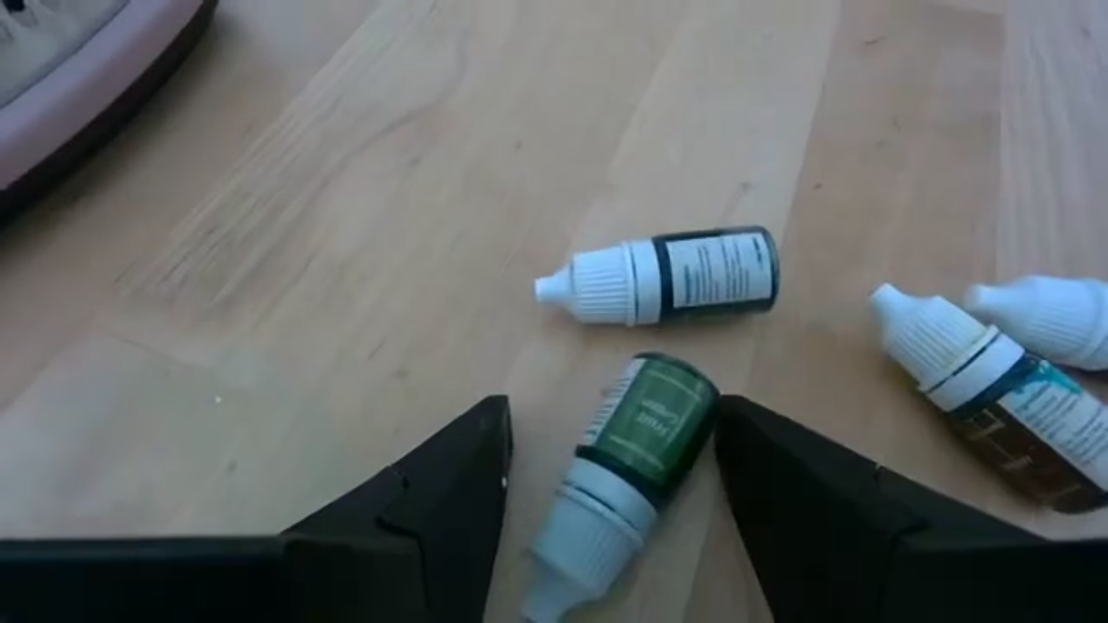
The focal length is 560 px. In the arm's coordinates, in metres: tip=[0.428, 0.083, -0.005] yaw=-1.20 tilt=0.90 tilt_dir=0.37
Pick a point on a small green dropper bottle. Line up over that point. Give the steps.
Small green dropper bottle: pixel (627, 449)
Where the gripper would land: (610, 415)
Gap right in the picture: about 0.001 m
Gap up in the picture: about -0.010 m
Picture right, in the arm's axes = (cos(yaw), sin(yaw)) = (cos(-1.20), sin(-1.20)) = (0.362, -0.932)
Picture up, in the arm's axes = (-sin(yaw), cos(yaw)) = (0.932, 0.362)
Move = gap right * picture right + gap up * picture up = 0.001 * (0.362, -0.932) + (-0.010) * (0.932, 0.362) = (-0.009, -0.005) m
Goal = tip + move = (0.428, 0.083) + (-0.009, -0.005) = (0.419, 0.078) m
Distance to move = sqrt((-0.009)^2 + (-0.005)^2) = 0.010 m
Lined up before the move (within 0.02 m)? 0.010 < 0.02, so yes
